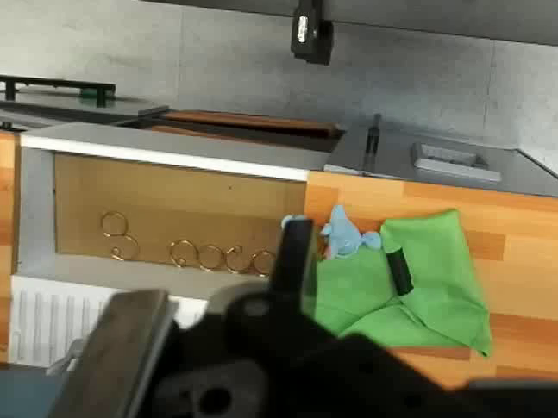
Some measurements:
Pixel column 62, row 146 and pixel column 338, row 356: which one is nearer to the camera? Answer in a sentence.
Pixel column 338, row 356 sits closer.
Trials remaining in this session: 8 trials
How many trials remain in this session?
8 trials.
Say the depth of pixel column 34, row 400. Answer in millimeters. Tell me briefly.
Close to 713 mm.
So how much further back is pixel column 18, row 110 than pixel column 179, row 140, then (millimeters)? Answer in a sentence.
It's 181 mm deeper.
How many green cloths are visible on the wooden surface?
One green cloth.
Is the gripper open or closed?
The gripper appears to be open.
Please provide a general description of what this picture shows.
The picture shows a toy kitchen with a wooden countertop, on which a green cloth and a light blue plush toy are lying, viewed from above a dark robotic gripper.
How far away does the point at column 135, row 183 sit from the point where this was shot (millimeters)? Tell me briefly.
Approximately 851 mm.
